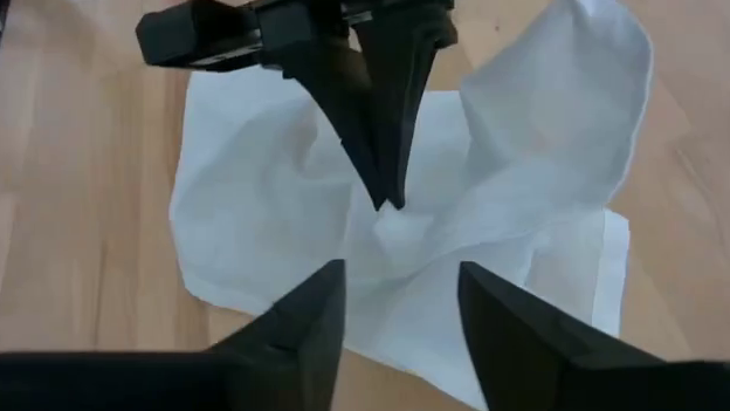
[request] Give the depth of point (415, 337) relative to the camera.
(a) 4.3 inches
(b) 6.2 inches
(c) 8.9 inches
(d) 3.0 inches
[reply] c
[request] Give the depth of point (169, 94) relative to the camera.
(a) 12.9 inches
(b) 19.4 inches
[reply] a
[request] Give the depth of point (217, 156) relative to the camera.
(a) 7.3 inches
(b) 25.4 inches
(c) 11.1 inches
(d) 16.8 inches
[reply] c
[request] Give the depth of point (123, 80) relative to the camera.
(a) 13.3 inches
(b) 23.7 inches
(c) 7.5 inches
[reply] a
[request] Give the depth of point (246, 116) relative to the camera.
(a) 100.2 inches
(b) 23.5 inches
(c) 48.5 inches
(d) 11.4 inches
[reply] d
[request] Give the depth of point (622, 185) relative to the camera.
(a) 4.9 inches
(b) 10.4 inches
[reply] b
